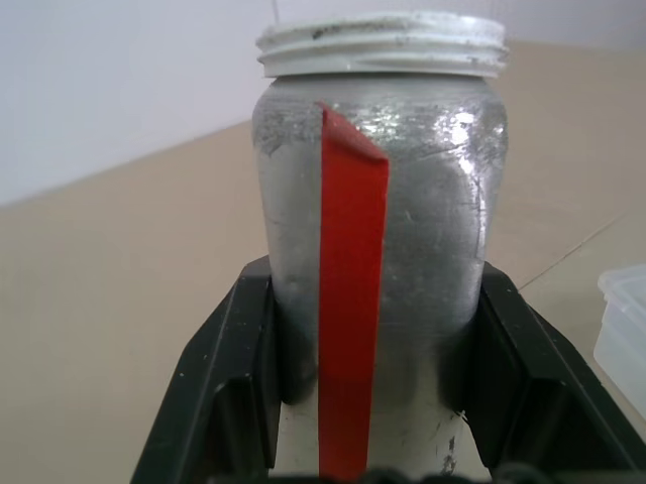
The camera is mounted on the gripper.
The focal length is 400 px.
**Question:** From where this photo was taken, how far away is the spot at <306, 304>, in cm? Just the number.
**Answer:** 6.5

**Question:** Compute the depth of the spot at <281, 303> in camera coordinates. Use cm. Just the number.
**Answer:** 7.0

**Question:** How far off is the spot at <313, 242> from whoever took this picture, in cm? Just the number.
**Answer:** 6.1

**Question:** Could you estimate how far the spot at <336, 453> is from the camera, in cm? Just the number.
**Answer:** 7.4

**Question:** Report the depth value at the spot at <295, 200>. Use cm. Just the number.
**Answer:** 6.2

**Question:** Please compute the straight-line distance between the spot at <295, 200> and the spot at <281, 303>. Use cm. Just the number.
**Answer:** 2.0

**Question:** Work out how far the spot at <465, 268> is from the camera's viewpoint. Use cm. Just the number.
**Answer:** 6.3

